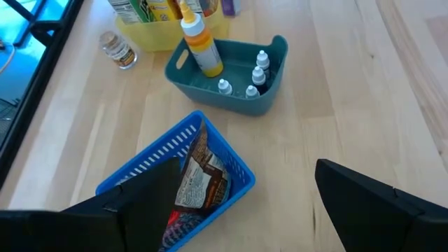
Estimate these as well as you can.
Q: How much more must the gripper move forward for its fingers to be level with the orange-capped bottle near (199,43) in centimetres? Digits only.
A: 22.5
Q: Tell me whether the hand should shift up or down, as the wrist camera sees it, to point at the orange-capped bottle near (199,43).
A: up
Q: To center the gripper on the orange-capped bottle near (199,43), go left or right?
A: left
